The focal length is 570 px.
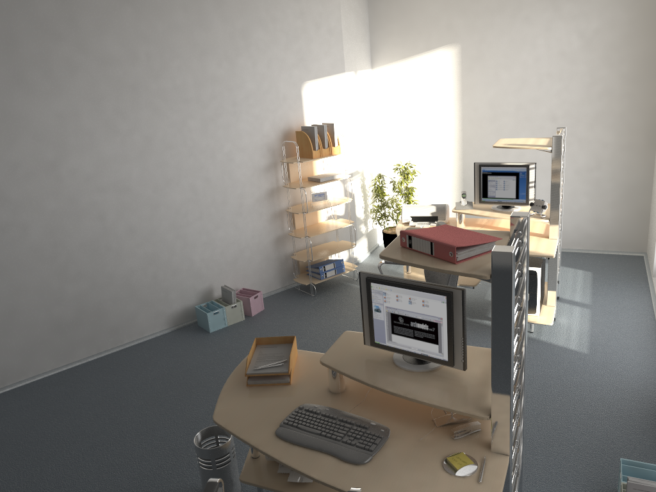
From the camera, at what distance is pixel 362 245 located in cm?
673

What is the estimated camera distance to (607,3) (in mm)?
5534

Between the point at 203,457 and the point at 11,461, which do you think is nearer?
the point at 203,457

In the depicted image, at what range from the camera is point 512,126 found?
6.25 metres

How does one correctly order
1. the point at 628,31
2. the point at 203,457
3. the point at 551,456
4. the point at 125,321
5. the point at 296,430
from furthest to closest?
the point at 628,31 → the point at 125,321 → the point at 551,456 → the point at 203,457 → the point at 296,430

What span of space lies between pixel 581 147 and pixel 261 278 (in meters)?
3.65

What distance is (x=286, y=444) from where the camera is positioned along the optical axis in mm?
2385

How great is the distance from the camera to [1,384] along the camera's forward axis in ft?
14.7

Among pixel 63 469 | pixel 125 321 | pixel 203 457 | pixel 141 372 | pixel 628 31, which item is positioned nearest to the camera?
pixel 203 457

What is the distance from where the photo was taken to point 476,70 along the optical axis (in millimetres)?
6224

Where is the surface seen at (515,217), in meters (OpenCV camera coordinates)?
(0.78, -0.12, 2.38)

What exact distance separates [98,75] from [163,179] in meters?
0.98

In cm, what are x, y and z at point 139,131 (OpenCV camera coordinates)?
(-159, -97, 479)

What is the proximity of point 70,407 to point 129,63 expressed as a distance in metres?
2.73

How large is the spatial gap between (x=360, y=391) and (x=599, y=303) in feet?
10.7

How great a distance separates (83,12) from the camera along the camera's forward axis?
435cm

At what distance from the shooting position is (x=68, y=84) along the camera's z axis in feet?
14.4

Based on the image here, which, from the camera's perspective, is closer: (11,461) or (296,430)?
(296,430)

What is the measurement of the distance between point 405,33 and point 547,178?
2270 millimetres

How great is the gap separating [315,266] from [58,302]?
96.0 inches

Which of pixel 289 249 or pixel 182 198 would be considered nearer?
pixel 182 198

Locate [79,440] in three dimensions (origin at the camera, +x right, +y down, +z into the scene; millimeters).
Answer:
(-1652, 1294, 3781)

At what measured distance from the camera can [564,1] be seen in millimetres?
5679
